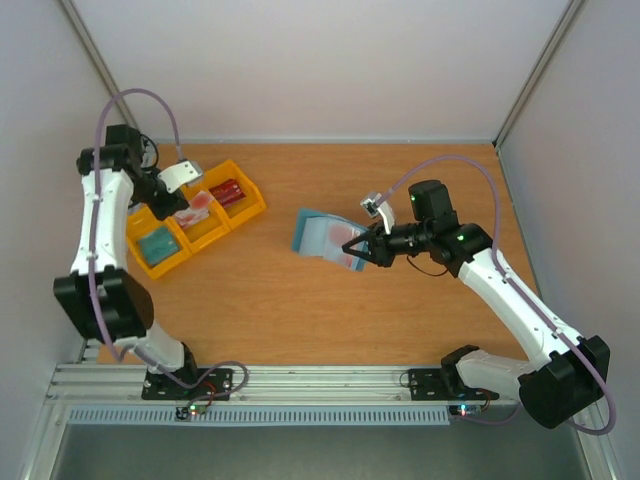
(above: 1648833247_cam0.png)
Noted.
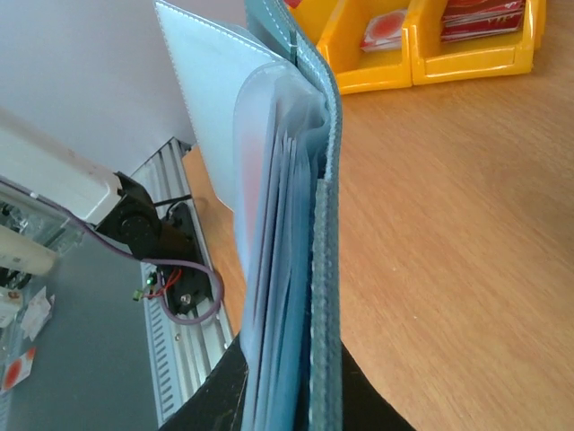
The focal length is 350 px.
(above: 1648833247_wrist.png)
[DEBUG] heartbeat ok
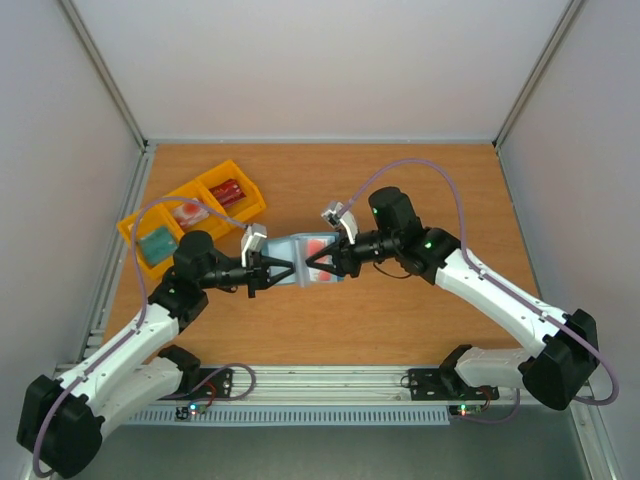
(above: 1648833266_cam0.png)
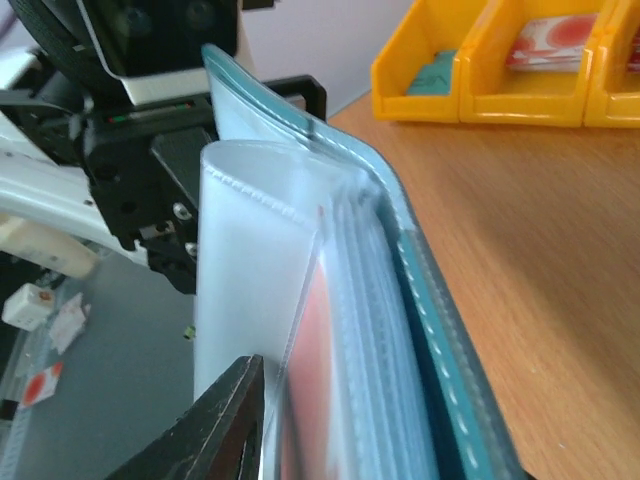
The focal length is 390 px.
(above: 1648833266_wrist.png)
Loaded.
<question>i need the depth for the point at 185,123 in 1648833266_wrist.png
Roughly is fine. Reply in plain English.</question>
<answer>I'd say 14 cm.</answer>
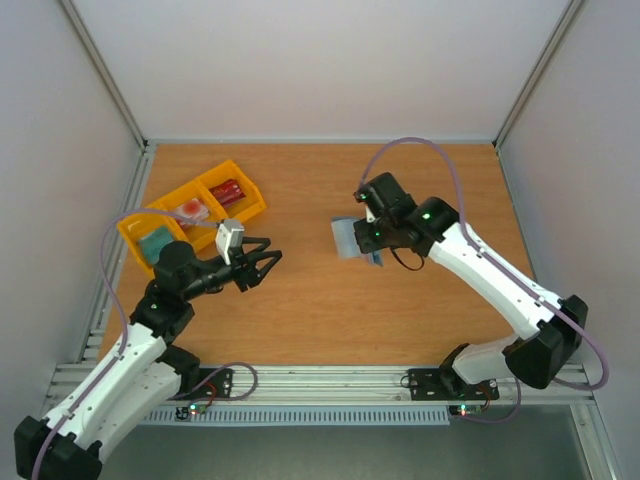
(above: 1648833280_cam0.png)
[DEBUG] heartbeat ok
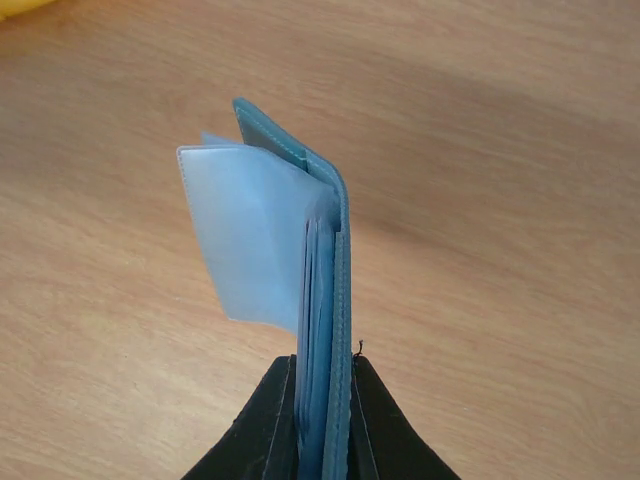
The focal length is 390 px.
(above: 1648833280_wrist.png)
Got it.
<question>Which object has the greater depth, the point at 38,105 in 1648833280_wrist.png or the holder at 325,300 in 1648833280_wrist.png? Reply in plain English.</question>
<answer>Looks like the point at 38,105 in 1648833280_wrist.png.</answer>
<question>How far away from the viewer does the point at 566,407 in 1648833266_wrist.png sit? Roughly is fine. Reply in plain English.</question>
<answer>Close to 28 cm.</answer>
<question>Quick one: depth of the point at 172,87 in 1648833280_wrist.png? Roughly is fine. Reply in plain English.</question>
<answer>33 cm.</answer>
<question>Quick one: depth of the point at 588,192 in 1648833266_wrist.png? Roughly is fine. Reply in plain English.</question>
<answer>I'd estimate 35 cm.</answer>
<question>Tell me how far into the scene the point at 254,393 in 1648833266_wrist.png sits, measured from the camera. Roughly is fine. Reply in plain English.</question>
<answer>8 cm, roughly.</answer>
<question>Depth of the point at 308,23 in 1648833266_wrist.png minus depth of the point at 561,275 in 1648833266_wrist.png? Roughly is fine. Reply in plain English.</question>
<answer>27 cm, approximately.</answer>
